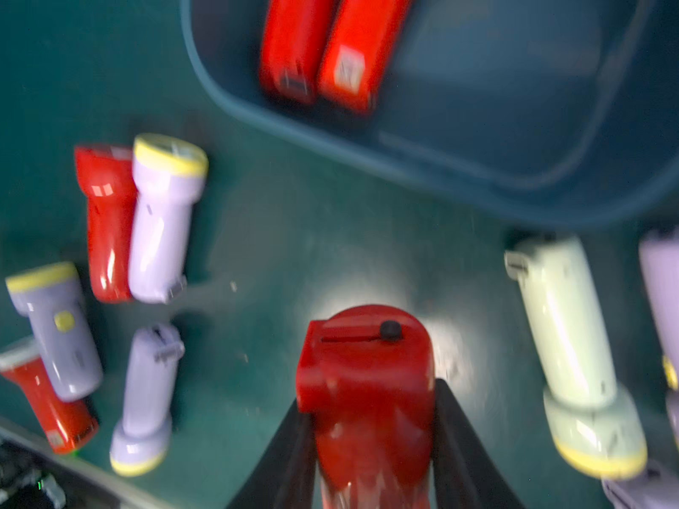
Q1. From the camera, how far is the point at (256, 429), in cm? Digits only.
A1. 27.7

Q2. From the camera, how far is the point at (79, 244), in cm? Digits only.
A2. 30.6

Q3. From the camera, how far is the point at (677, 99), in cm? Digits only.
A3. 10.8

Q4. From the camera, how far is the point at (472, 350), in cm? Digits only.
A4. 20.1

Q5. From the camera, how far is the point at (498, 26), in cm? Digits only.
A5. 16.1

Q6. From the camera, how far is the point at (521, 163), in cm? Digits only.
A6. 17.0

